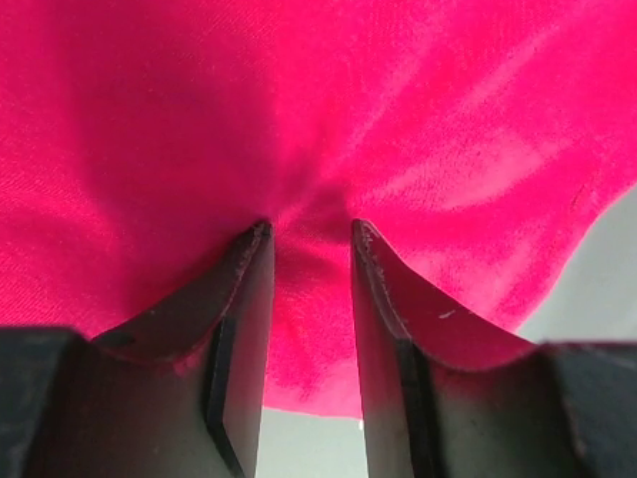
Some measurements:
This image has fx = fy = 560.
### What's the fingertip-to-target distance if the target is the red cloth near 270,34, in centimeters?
5.7 centimeters.

